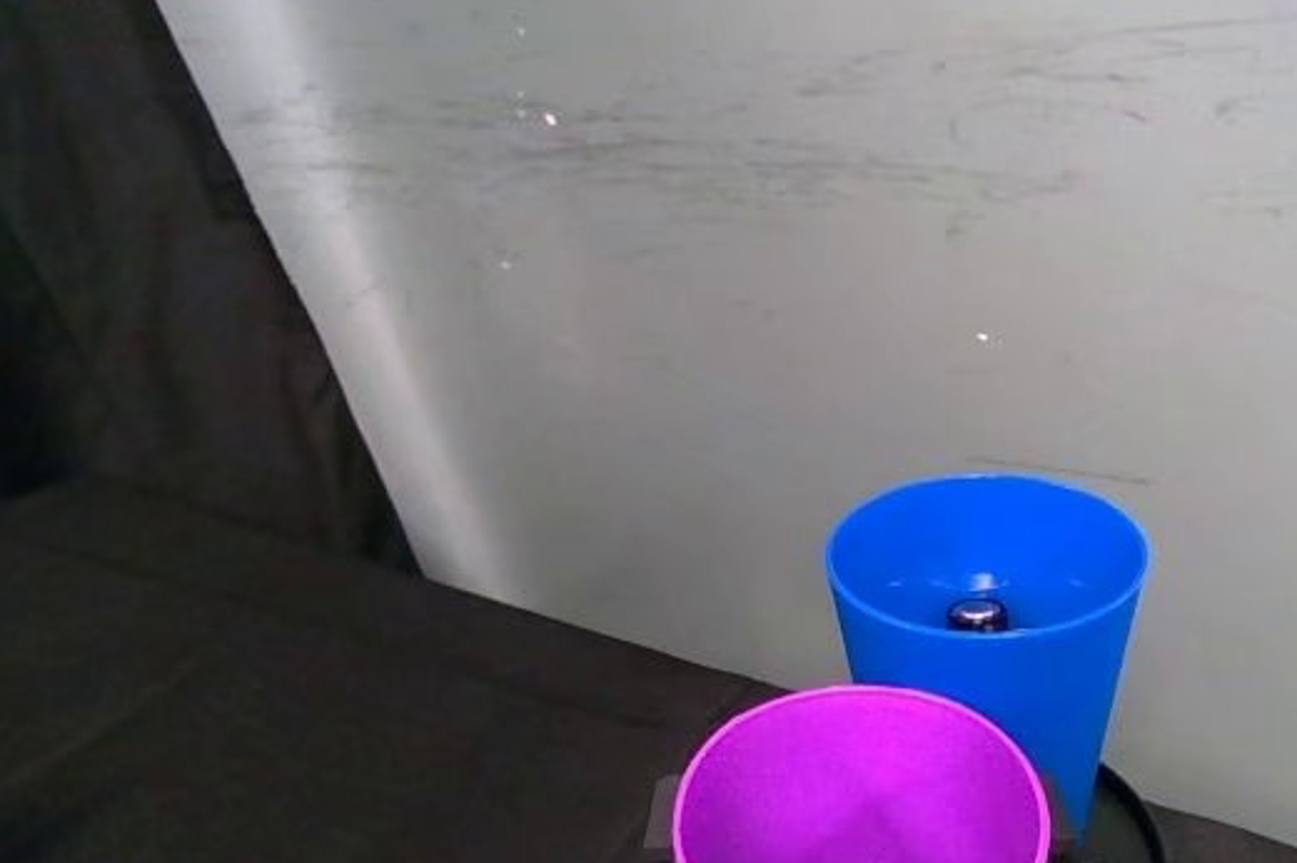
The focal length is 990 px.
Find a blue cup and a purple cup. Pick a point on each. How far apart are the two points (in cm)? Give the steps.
Blue cup: at (1031, 544), depth ≈ 23.8 cm
Purple cup: at (861, 826), depth ≈ 14.3 cm
Difference in the image plane ≈ 6.0 cm
Depth difference = 23.8 - 14.3 = 9.5 cm
Straight-line distance = sqrt(difference in the image plane^2 + depth difference^2) = sqrt(6.0^2 + 9.5^2) = 11.2 cm
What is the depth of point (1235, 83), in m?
0.478
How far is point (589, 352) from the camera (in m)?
0.795
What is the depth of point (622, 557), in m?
0.922
